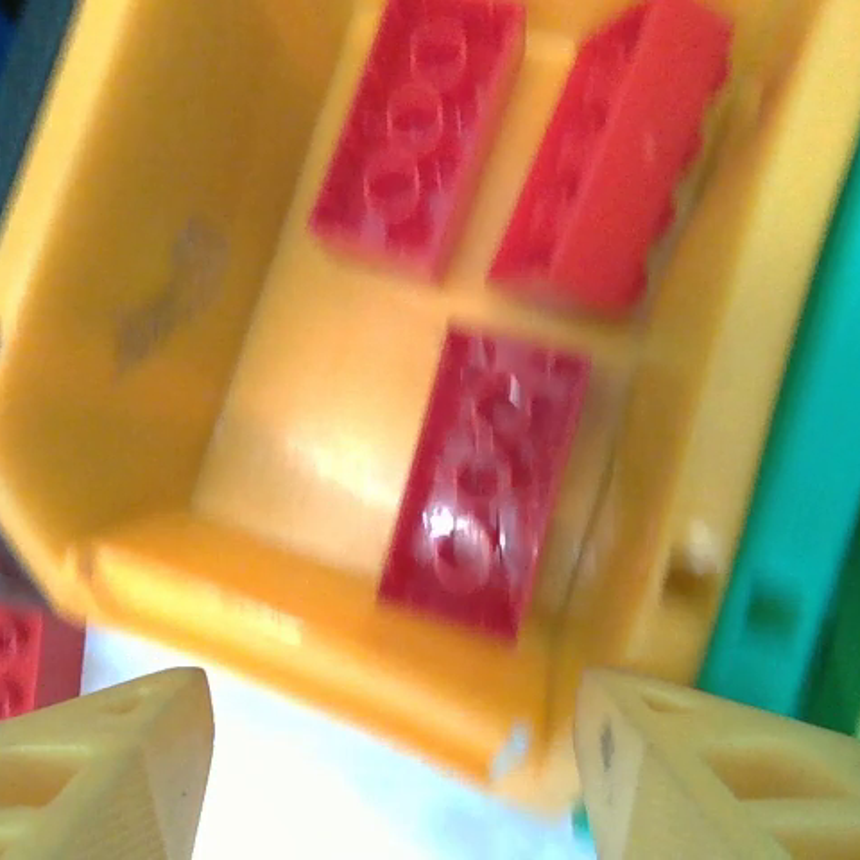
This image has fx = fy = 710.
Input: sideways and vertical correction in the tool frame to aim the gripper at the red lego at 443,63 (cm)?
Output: right by 1.2cm, up by 8.0cm
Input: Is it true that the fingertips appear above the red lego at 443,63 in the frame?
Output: no
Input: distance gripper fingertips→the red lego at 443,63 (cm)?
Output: 13.9cm
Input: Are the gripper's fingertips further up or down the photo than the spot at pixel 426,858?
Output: up
